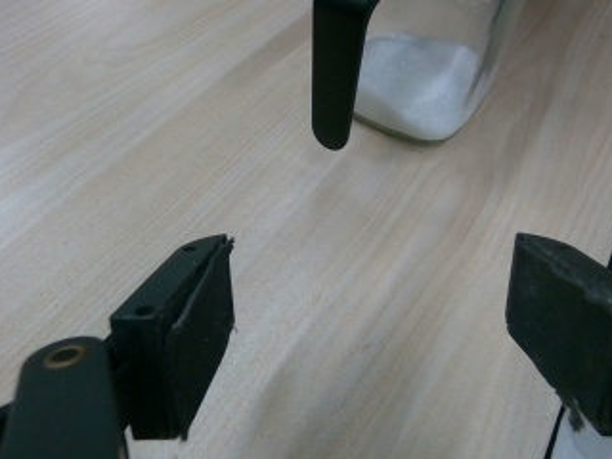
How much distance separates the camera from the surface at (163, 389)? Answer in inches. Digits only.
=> 2.6
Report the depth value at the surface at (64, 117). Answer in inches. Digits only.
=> 8.1
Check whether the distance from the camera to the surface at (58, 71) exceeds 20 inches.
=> no
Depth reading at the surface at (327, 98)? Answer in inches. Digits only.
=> 5.6
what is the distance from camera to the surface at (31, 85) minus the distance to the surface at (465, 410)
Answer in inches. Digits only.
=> 3.8
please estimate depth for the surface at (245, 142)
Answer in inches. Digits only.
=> 7.5
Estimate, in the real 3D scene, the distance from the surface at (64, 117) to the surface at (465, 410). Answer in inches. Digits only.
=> 8.4
